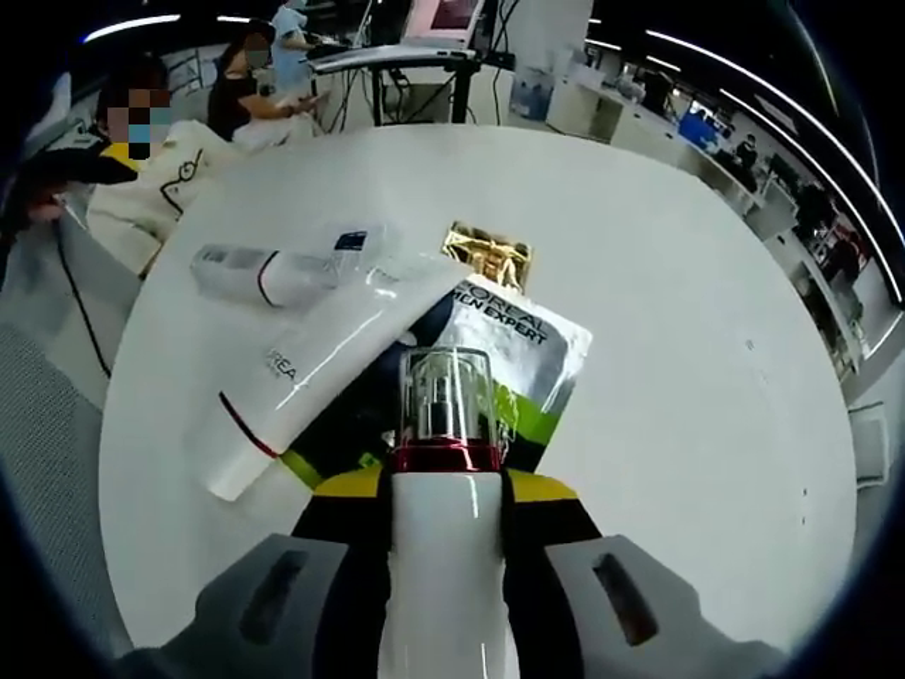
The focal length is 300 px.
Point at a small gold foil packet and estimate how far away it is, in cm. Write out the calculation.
Position in the image: (488, 253)
Edges: (444, 239), (528, 270)
Size in the image = sqrt((528 - 444)**2 + (270 - 239)**2) = 90 px
Physical size ~ 6.6 cm
Distance = focal length * physical size / size in the image = 300 * 6.6 / 90 = 22.0 cm
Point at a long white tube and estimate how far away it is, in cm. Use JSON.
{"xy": [333, 369], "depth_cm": 12.9}
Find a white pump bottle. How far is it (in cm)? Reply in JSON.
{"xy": [443, 567], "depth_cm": 7.3}
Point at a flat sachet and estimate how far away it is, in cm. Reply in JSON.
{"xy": [516, 348], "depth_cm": 16.5}
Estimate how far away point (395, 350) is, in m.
0.159
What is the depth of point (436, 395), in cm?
11.2
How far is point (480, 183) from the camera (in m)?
0.280
